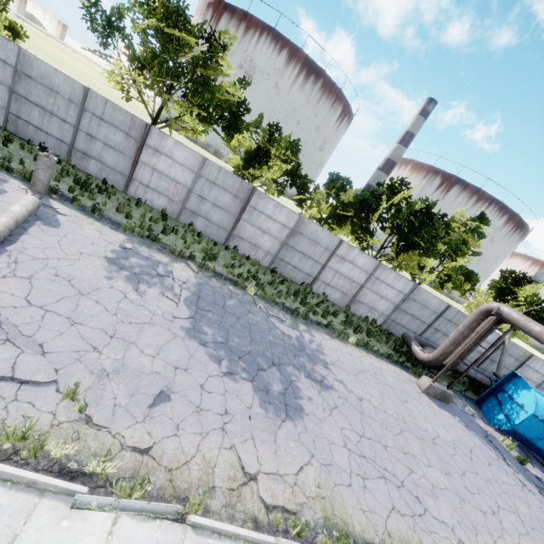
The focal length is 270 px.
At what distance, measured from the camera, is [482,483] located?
923 centimetres

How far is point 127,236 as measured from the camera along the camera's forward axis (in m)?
10.6

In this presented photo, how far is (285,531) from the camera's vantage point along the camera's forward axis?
4.74 metres

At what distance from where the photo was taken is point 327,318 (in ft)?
48.2

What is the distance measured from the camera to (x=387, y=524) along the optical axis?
5.95m

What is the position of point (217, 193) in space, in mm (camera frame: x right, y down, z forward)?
(-2927, -4198, 14523)

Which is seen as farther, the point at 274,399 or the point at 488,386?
the point at 488,386

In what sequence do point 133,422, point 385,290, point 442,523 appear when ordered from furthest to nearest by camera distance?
1. point 385,290
2. point 442,523
3. point 133,422

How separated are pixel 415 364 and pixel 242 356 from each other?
38.9 ft

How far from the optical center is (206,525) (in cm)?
413

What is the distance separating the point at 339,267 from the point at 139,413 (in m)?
13.5

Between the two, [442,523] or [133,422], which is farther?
[442,523]

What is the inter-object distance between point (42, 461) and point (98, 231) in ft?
25.7

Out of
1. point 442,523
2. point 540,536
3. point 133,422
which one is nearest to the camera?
point 133,422

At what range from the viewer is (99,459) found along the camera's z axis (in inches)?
165

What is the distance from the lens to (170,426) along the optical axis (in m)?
5.23

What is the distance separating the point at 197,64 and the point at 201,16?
78.8 m

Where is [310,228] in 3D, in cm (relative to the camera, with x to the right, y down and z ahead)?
(220, -249, 1549)

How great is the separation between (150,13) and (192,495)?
17.7m

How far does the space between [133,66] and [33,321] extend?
16.4m

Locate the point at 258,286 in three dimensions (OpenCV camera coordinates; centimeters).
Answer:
(-61, 69, 1268)

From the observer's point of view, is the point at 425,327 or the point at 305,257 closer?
the point at 305,257

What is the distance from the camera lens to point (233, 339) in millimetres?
8617
